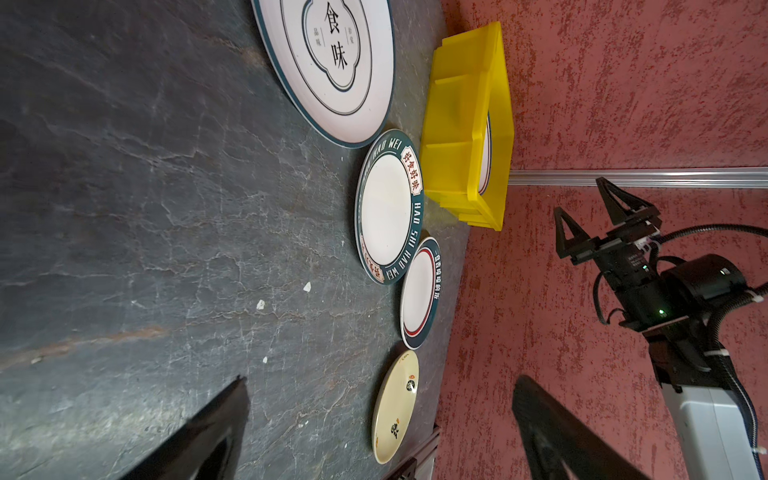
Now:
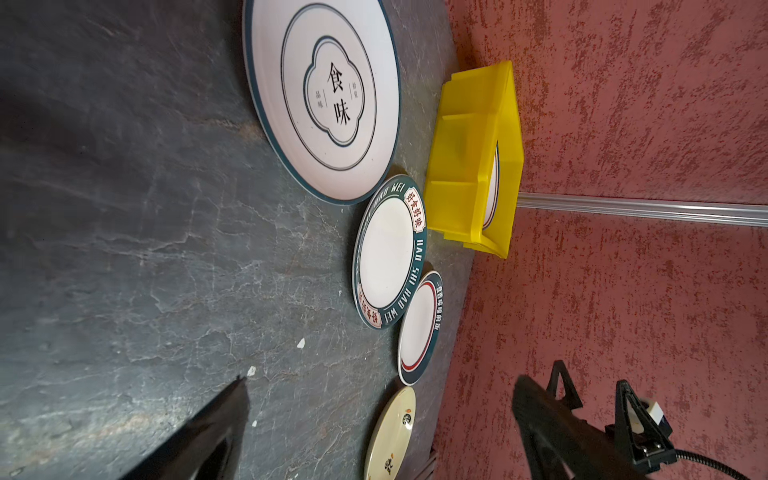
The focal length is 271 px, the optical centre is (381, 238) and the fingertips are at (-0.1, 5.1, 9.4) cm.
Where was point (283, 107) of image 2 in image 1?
[283, 37]
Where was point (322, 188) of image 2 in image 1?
[324, 126]
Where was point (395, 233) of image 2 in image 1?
[393, 193]
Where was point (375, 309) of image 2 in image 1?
[377, 264]
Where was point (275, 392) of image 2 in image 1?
[284, 331]
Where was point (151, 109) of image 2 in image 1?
[156, 12]
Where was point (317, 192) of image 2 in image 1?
[320, 128]
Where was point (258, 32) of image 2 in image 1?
out of view
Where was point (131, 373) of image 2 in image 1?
[144, 281]
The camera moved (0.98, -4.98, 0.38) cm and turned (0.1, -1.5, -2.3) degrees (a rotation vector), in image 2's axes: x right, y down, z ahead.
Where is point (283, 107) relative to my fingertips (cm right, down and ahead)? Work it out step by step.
Match in image 1: (283, 37)
Lens distortion: small
Without the rotation = (283, 37) rotated by (-0.1, 1.5, 2.3) degrees = (299, 36)
Parallax in y = 36 − 107 = -71 px
Pixels from centre = 36 − 238 = -202 px
Depth = (focal length × move down − pixels from centre × move ahead) / parallax = (271 × (-4.98) − (-202) × 0.38) / (-71) = (-1349.58 − (-76.76)) / (-71) = -1272.82 / (-71) = 17.9 cm
Right of the camera ≈ -6.5 cm
Down from the camera ≈ -8.1 cm
Offset = (right, down, depth) − fingertips = (-6.5, -8.1, 17.9) − (-0.1, 5.1, 9.4) = (-6.4, -13.2, 8.5) cm
Between the fingers? no
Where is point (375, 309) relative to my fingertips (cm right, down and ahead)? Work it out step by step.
Match in image 1: (377, 264)
Lens distortion: small, but non-square pixels can throw off triangulation
Depth by eye ≈ 33.1 cm
Right of the camera ≈ -0.6 cm
Down from the camera ≈ 8.1 cm
Offset = (right, down, depth) − fingertips = (-0.6, 8.1, 33.1) − (-0.1, 5.1, 9.4) = (-0.5, 3.0, 23.7) cm
Between the fingers? no
